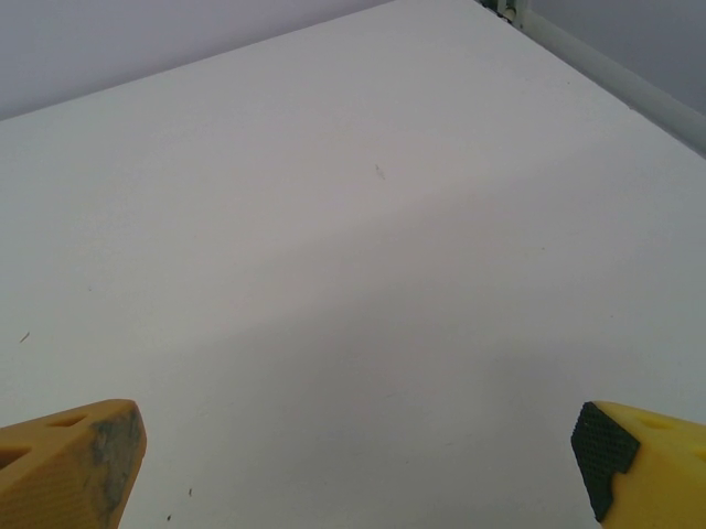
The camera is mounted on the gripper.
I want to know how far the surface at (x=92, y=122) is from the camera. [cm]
~35.0 centimeters
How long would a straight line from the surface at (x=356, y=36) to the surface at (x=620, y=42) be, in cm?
~20.7 centimeters
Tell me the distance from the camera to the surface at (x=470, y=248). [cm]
~20.7 centimeters
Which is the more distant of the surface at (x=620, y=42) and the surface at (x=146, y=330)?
The surface at (x=620, y=42)
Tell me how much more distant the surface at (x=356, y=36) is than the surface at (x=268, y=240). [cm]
~14.5 centimeters
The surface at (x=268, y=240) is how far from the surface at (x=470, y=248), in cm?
~10.4 centimeters
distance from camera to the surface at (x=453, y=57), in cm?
~32.7 centimeters
